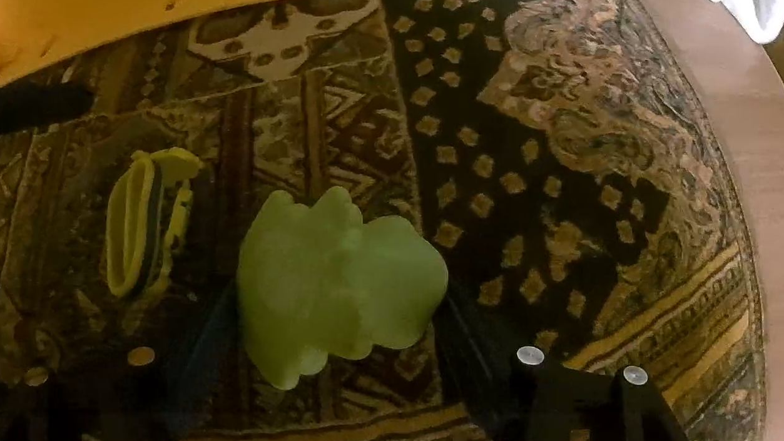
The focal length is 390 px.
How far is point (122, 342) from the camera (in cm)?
12.4
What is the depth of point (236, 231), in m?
0.139
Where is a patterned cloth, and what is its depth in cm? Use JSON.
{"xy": [548, 136], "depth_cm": 14.4}
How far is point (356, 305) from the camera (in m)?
0.085
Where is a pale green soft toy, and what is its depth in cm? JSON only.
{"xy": [338, 289], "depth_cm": 8.8}
